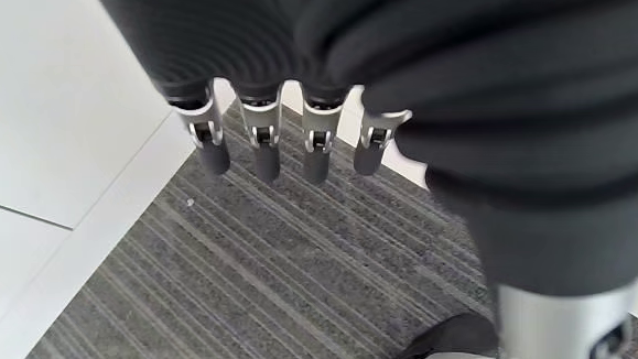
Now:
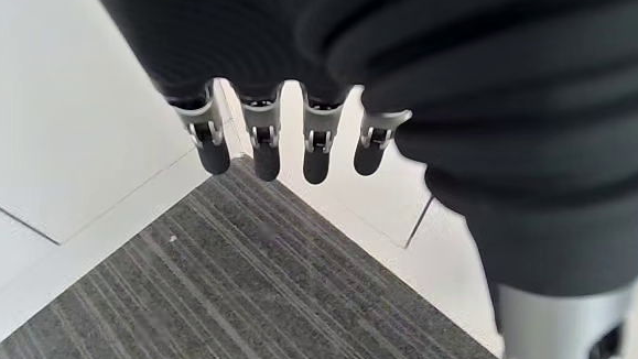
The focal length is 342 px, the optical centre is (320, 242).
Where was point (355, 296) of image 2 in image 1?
[408, 240]
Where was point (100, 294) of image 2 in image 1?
[129, 273]
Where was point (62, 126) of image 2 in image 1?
[26, 89]
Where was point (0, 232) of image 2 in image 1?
[2, 227]
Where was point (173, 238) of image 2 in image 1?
[190, 202]
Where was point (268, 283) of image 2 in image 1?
[304, 238]
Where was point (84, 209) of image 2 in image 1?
[86, 185]
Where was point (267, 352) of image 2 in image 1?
[315, 314]
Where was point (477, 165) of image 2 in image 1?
on the gripper
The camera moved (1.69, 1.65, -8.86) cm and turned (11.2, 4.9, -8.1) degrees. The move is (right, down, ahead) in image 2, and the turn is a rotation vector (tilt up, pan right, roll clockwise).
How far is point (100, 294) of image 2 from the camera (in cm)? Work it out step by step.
In image 1: (129, 273)
Lens distortion: small
Without the rotation = (129, 273) rotated by (-11.2, -4.9, 8.1) degrees = (74, 314)
Parallax in x = 74 − 100 = -26 px
Pixels from centre = 74 − 320 = -246 px
Depth = (focal length × move right − pixels from centre × move ahead) ÷ parallax = (342 × 1.69 − (-246) × (-8.86)) ÷ (-26) = (577.98 − 2179.56) ÷ (-26) = -1601.58 ÷ (-26) = 61.6 cm
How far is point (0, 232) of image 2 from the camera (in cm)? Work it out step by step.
In image 1: (2, 227)
Lens distortion: small
Without the rotation = (2, 227) rotated by (-11.2, -4.9, 8.1) degrees = (-55, 245)
Parallax in x = -55 − 0 = -55 px
Pixels from centre = -55 − 320 = -375 px
Depth = (focal length × move right − pixels from centre × move ahead) ÷ parallax = (342 × 1.69 − (-375) × (-8.86)) ÷ (-55) = (577.98 − 3322.5) ÷ (-55) = -2744.52 ÷ (-55) = 49.9 cm
